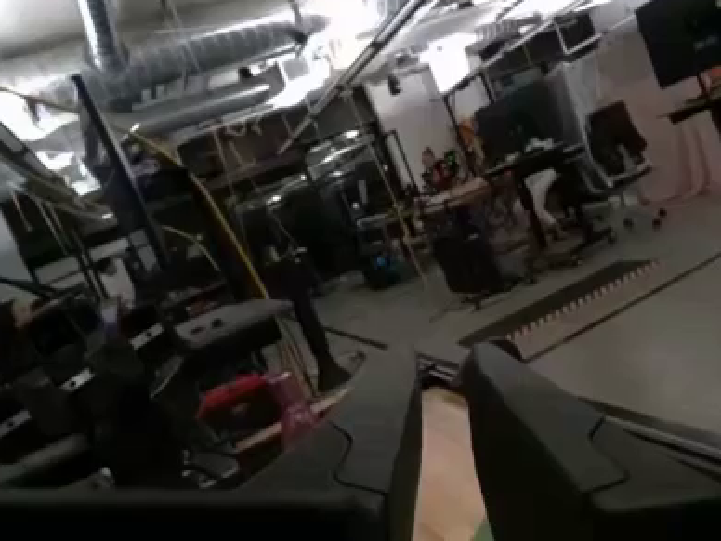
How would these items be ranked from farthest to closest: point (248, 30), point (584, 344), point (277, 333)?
point (248, 30), point (584, 344), point (277, 333)

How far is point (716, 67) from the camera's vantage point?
256.8cm

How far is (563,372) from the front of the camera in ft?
9.14

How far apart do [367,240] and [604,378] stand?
11.569 ft

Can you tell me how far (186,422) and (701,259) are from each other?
11.664 feet

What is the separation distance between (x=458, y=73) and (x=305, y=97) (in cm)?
146.7

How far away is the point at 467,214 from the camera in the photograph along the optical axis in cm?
518.2

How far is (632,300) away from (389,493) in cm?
362.5

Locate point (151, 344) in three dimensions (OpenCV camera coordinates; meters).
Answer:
(-0.209, 0.075, 0.617)

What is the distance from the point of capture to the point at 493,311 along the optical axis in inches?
166.94

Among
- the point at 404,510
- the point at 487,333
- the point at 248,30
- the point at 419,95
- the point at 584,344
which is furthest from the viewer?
the point at 419,95

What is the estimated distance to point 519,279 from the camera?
4813 millimetres

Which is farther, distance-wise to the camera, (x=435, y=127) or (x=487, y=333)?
(x=435, y=127)

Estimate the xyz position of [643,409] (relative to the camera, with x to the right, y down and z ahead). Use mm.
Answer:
(1051, 516, 2186)

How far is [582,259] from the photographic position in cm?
462.3

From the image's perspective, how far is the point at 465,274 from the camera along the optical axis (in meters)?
5.07

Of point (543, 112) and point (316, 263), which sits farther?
point (316, 263)

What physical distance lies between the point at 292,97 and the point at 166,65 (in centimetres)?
147.0

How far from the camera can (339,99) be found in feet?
18.99

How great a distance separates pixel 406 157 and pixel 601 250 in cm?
205.5

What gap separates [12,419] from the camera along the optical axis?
563 mm

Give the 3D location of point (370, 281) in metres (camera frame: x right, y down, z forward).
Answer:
(0.109, 0.108, 5.894)

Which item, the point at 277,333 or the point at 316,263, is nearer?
the point at 277,333
